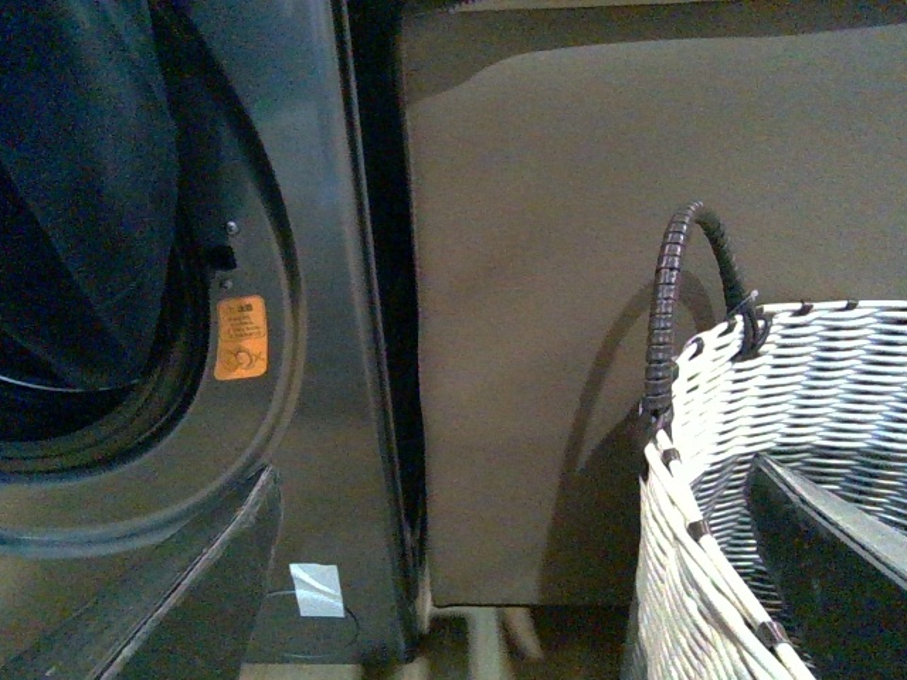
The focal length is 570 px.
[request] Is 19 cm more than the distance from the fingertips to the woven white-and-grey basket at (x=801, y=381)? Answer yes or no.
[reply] No.
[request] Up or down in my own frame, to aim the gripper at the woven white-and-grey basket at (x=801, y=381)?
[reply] Down.
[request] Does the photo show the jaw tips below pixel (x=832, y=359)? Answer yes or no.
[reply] Yes.
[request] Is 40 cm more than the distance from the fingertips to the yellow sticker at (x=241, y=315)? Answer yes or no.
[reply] Yes.
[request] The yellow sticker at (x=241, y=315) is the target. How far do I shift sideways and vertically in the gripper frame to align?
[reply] Left: 14.6 cm; down: 9.5 cm.
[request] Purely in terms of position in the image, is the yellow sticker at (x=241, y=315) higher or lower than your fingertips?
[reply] Higher.
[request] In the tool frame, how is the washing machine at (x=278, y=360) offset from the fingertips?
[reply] Left: 12.7 cm; down: 12.8 cm; forward: 24.8 cm.
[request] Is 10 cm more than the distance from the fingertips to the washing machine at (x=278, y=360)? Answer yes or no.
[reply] No.
